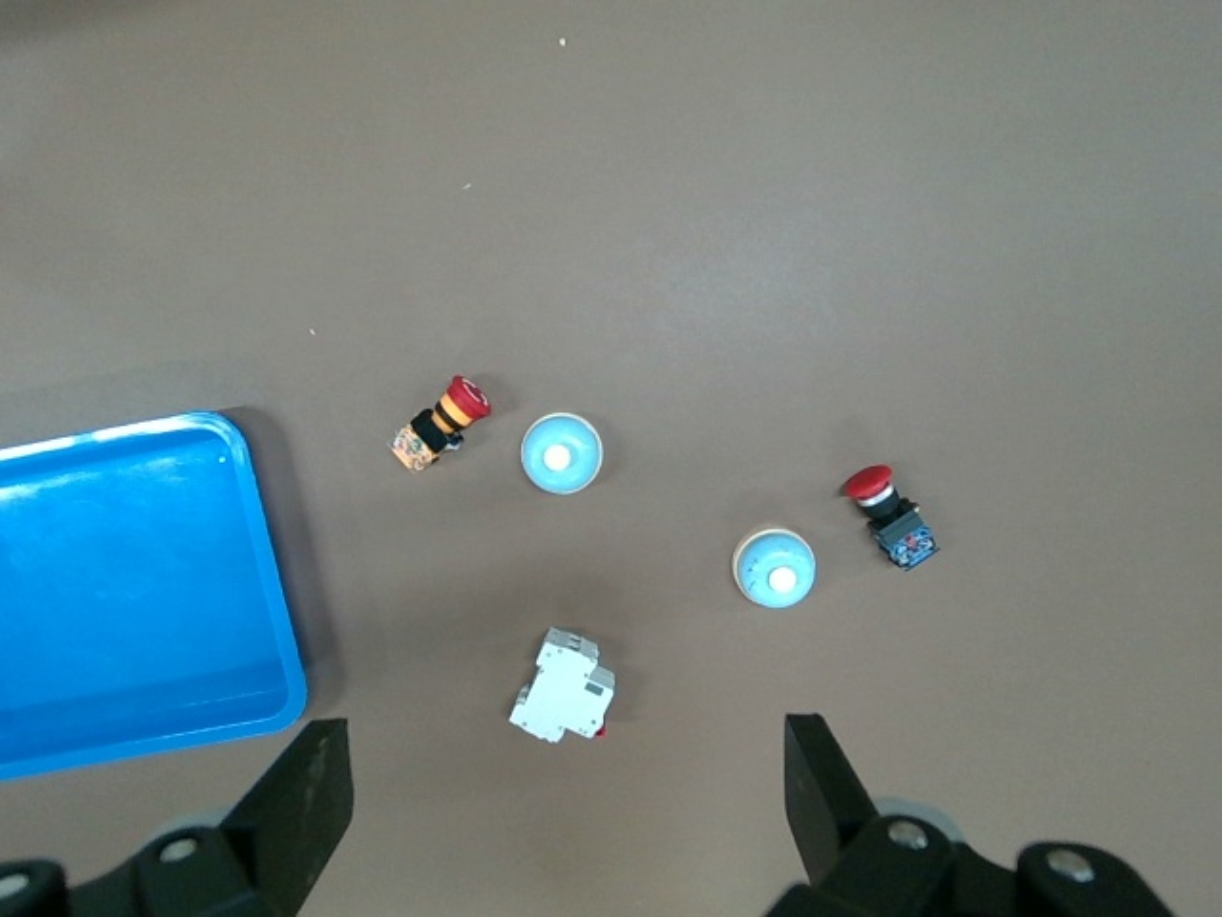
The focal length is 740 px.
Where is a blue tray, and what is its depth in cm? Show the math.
Pixel: (146, 629)
Opposite edges: (100, 431), (156, 749)
Size in the image = sqrt((156 - 100)^2 + (749 - 431)^2) = 323 px
True size: about 26.3 cm
Depth = focal length * true size / size in the image = 740 * 26.3 / 323 = 60.3 cm
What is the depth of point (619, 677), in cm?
61.3
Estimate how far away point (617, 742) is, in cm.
62.0
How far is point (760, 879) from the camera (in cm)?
63.3
